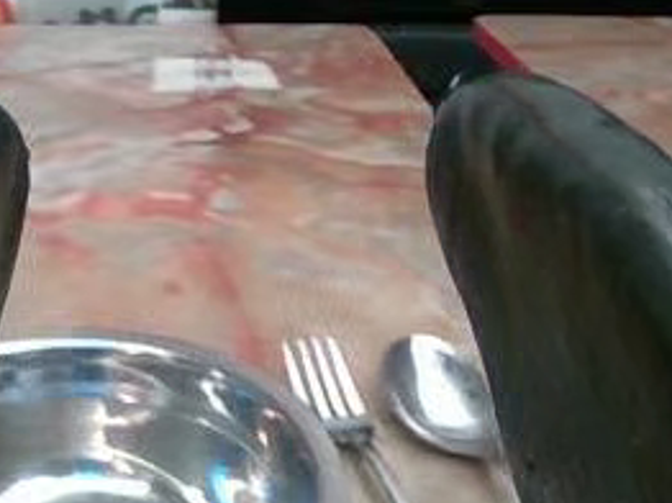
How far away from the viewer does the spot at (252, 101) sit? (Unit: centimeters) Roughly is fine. ~79 cm
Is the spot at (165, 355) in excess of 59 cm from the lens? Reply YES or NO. NO
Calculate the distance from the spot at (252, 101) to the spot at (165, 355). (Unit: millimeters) ~501 mm
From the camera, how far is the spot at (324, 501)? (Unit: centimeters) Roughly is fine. ~26 cm
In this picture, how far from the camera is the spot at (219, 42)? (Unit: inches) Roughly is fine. ~40 in
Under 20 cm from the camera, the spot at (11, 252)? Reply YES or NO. YES
